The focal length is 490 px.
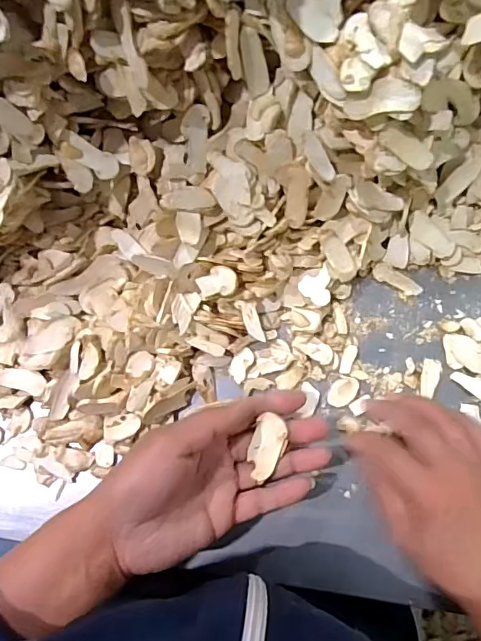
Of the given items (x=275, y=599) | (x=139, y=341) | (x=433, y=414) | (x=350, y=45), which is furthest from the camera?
(x=139, y=341)

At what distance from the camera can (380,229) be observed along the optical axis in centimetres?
41.4

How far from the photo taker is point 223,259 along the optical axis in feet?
1.335

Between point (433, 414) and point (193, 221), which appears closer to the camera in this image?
point (433, 414)

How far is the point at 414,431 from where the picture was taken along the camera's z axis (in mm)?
352

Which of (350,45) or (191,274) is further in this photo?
(191,274)

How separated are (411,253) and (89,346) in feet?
0.923

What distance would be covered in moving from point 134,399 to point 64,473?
0.085 meters

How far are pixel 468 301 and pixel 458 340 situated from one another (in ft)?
0.125

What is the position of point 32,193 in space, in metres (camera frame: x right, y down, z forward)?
(-0.167, -0.103, 0.404)

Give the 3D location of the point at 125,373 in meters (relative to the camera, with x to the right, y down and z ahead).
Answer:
(-0.090, 0.042, 0.394)

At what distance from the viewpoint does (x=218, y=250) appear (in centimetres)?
41.9

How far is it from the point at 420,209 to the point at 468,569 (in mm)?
279

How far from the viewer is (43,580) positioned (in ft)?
0.987

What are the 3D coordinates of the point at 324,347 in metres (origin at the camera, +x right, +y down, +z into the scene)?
(0.071, 0.023, 0.410)

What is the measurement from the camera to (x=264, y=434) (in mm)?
363

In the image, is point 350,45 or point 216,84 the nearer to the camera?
point 350,45

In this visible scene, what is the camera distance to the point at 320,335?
1.357ft

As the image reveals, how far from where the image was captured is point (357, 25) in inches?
12.43

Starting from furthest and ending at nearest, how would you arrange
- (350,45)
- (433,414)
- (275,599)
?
1. (433,414)
2. (350,45)
3. (275,599)

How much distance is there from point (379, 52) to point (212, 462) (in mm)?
297

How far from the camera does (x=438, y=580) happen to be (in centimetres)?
33.8

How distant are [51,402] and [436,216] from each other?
0.358 m
